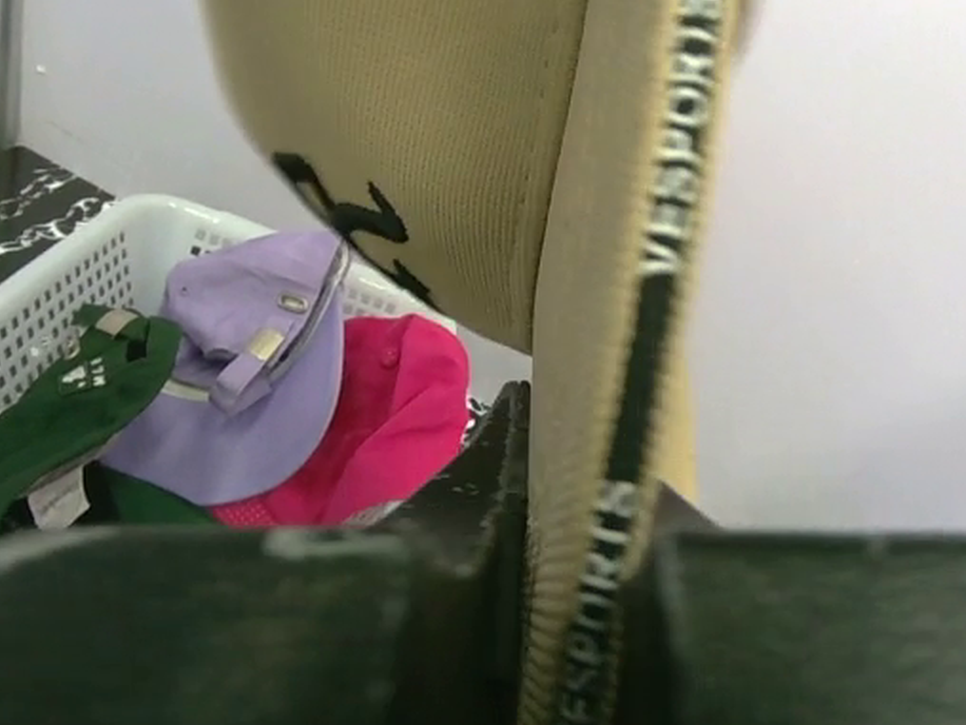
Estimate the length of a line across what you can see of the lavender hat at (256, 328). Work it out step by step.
Physical span ~ 18.4 cm
Endpoints: (194, 502), (291, 233)
Span in pixels = sqrt((291 - 194)**2 + (502 - 233)**2) = 286 px
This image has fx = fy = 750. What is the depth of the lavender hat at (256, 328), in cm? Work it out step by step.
Distance = focal length * physical span / span in pixels = 750 * 18.4 / 286 = 48.3 cm
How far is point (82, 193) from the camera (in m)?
0.692
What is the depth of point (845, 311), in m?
0.571
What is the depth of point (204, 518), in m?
0.463
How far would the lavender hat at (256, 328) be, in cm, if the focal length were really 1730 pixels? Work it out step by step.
Distance = focal length * physical span / span in pixels = 1730 * 18.4 / 286 = 111.3 cm
